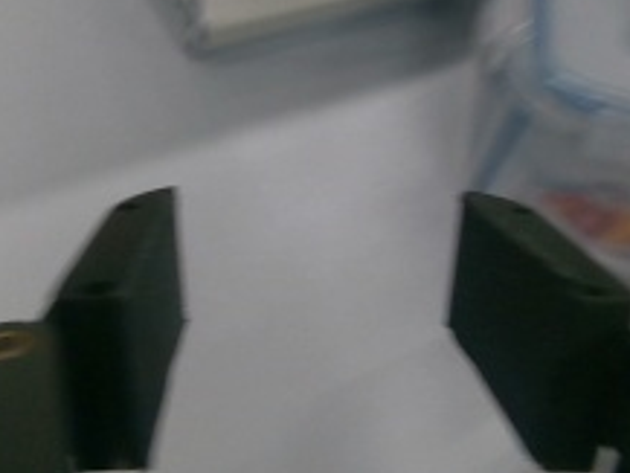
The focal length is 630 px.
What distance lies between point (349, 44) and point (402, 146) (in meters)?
0.056

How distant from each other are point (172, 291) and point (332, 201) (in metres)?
0.118

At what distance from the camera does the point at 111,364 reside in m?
0.078

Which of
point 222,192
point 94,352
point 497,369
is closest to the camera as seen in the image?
point 94,352

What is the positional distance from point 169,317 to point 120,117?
0.471 ft

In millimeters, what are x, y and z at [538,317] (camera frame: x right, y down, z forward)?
(31, 11, 88)

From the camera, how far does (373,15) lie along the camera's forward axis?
0.897 ft

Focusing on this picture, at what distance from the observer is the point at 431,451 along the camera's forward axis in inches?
6.72

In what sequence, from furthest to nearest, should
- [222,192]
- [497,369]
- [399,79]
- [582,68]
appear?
[399,79] → [222,192] → [582,68] → [497,369]

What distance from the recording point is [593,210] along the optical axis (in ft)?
0.650

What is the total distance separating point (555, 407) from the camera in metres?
0.084

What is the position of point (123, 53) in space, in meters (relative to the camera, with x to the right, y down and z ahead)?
(-0.074, -0.070, 0.241)

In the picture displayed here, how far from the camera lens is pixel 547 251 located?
0.298 ft

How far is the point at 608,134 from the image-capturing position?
0.568ft

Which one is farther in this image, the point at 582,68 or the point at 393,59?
the point at 393,59

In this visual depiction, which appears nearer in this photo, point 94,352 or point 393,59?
point 94,352

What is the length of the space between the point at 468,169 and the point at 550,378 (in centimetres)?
14.8

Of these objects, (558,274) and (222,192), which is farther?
(222,192)

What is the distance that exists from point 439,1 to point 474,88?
0.055 meters

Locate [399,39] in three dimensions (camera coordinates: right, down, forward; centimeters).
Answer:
(3.5, -8.2, 26.8)

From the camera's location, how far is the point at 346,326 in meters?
0.189

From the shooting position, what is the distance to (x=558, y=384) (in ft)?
0.274

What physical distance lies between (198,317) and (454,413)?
0.078 meters
